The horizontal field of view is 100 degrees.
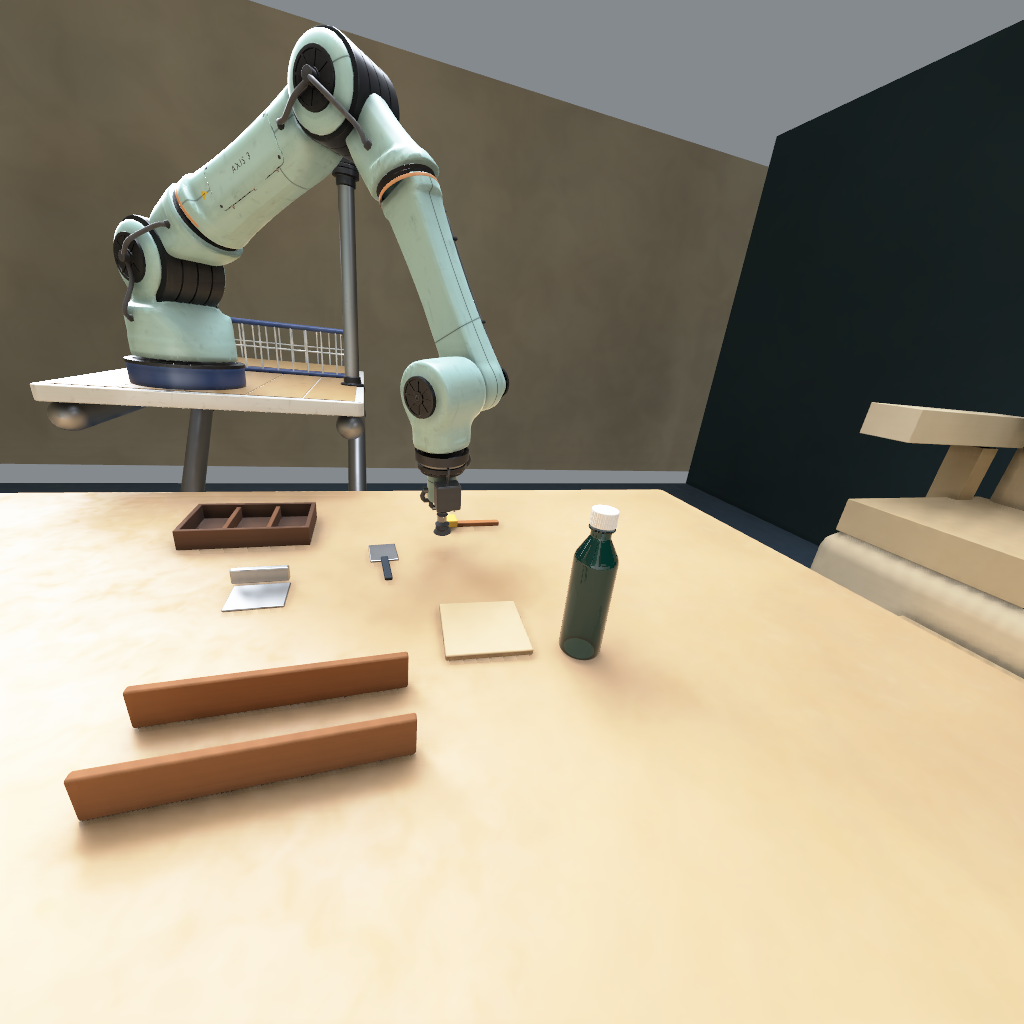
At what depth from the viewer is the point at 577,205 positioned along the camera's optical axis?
338.5 centimetres

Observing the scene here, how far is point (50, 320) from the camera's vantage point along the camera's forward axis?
2.70 m

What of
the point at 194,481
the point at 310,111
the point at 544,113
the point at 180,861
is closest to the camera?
the point at 180,861

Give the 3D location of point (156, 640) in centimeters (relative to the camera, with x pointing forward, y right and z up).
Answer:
(40.1, -33.7, -12.2)

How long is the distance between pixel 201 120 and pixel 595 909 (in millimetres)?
3997

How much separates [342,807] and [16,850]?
17.3cm

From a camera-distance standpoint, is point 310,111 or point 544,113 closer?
point 310,111

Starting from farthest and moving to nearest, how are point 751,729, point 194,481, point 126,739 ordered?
point 194,481 → point 751,729 → point 126,739

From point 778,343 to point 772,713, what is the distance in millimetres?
3715

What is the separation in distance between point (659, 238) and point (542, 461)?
2.18m

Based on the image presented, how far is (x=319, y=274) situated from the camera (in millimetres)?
3038

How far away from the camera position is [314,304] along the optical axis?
3.10m

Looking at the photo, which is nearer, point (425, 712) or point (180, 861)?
point (180, 861)

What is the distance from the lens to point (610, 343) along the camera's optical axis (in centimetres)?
390.3

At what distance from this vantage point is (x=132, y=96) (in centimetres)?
245.2

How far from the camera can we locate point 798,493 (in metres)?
3.15

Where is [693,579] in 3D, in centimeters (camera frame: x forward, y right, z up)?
(62.7, 26.9, -10.0)

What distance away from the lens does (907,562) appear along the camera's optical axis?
111.0 centimetres

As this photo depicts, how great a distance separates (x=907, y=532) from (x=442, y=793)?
1.36 meters

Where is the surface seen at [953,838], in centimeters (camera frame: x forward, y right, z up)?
(30.1, 31.4, -23.2)

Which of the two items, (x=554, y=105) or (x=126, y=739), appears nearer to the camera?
(x=126, y=739)

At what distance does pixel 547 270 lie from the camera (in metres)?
3.50

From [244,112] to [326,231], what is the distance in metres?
0.71
